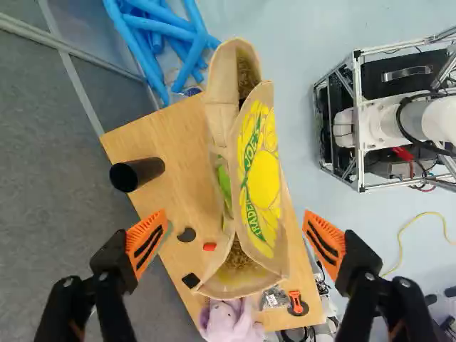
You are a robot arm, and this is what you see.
Given the black cylinder @ (129, 176) and the bag @ (260, 235), the farther one from the lens is the black cylinder.
From the image, the width of the black cylinder @ (129, 176) is estimated at 0.08m.
